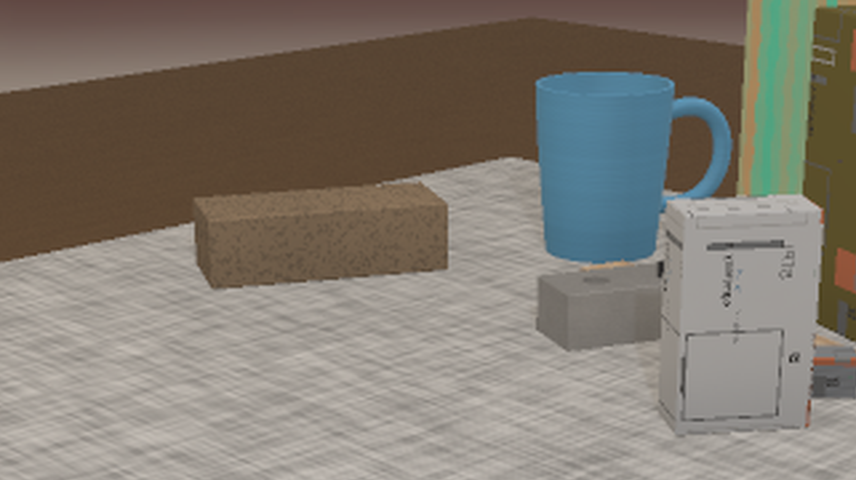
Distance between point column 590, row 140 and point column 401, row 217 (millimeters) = 108
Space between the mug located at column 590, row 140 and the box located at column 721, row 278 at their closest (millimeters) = 225
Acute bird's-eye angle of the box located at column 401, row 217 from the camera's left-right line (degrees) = 16
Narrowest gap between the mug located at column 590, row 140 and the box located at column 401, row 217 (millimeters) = 60
